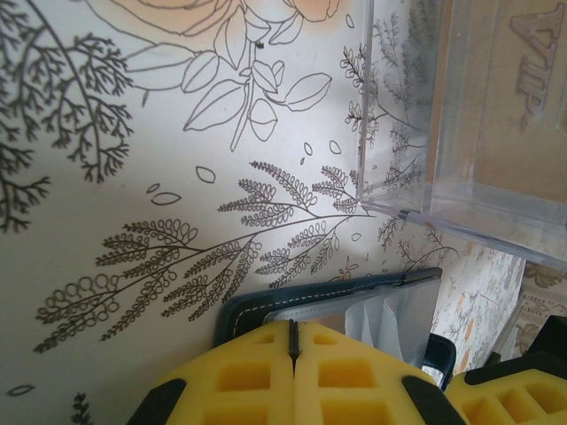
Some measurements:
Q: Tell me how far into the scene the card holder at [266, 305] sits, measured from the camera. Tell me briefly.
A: Somewhere near 9.4 cm.
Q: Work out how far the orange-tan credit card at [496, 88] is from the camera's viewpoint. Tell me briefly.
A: 10.7 cm from the camera.
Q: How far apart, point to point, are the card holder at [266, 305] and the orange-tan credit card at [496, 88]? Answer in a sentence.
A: I'd say 9.7 cm.
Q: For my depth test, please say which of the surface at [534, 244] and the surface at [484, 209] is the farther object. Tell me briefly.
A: Farther: the surface at [484, 209]
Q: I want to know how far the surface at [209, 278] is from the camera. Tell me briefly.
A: Around 8.1 cm.
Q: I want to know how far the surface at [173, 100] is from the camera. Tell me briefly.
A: Approximately 6.6 cm.
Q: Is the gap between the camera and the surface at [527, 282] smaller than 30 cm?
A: no
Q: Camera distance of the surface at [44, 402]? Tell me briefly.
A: Close to 5.9 cm.
